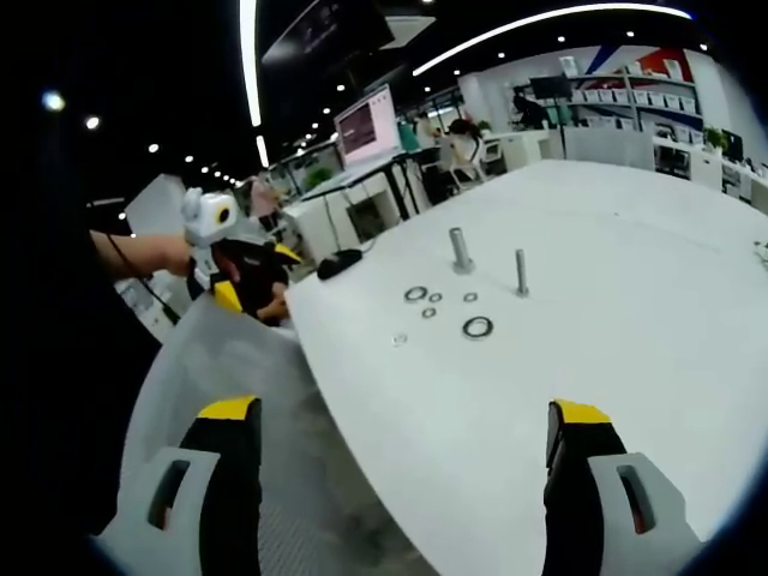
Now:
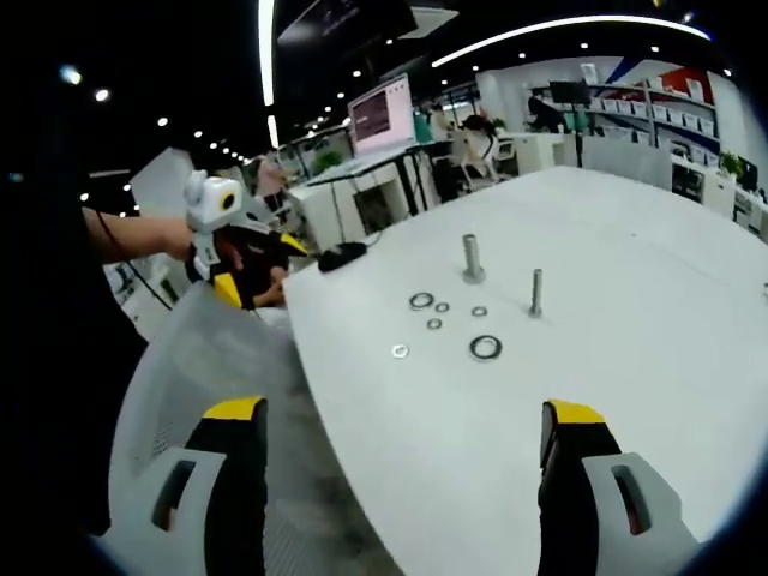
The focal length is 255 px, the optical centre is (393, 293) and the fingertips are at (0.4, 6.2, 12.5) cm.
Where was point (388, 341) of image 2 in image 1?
[386, 332]
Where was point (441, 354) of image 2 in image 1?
[436, 339]
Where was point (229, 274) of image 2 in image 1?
[229, 282]
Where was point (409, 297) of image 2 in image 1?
[404, 291]
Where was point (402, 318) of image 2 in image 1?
[399, 311]
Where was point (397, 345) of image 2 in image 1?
[395, 334]
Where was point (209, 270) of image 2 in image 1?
[209, 279]
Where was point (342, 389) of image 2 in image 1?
[346, 380]
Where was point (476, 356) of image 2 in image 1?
[469, 335]
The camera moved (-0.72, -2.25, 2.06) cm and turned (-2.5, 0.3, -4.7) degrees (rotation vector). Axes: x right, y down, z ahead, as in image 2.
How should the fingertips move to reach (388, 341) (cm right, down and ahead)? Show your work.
Same point in image 1: (386, 332)
Lens distortion: small
With the camera's turn undone = (386, 332) rotated by (2.5, -0.3, 4.7) degrees = (382, 320)
Shift in y = 320 - 341 = -21 px
Pixels from centre = 320 - 293 = 27 px
Depth = (focal length * move down - pixels from centre * move ahead) / shift = (255 * (-2.25) - 27 * 2.06) / (-21) = (-573.75 - 55.62) / (-21) = -629.37 / (-21) = 30.0 cm
Right of the camera = (x - centre x) * depth / focal length = (388 - 393) * 30.0 / 255 = -0.6 cm
Down from the camera = (y - centre y) * depth / focal length = (341 - 293) * 30.0 / 255 = 5.6 cm
Offset = (right, down, depth) - fingertips = (-0.6, 5.6, 30.0) - (0.4, 6.2, 12.5) = (-1.0, -0.6, 17.5) cm
Between the fingers? no
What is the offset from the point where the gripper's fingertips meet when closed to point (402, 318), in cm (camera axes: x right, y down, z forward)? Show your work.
Same point in image 1: (399, 311)
Lens distortion: small
With the camera's turn undone = (399, 311) rotated by (2.5, -0.3, 4.7) degrees = (397, 300)
Shift in y = 300 - 318 = -18 px
Pixels from centre = 300 - 293 = 7 px
Depth = (focal length * move down - pixels from centre * move ahead) / shift = (255 * (-2.25) - 7 * 2.06) / (-18) = (-573.75 - 14.42) / (-18) = -588.17 / (-18) = 32.7 cm
Right of the camera = (x - centre x) * depth / focal length = (402 - 393) * 32.7 / 255 = 1.2 cm
Down from the camera = (y - centre y) * depth / focal length = (318 - 293) * 32.7 / 255 = 3.2 cm
Offset = (right, down, depth) - fingertips = (1.2, 3.2, 32.7) - (0.4, 6.2, 12.5) = (0.8, -3.0, 20.2) cm
Between the fingers? no
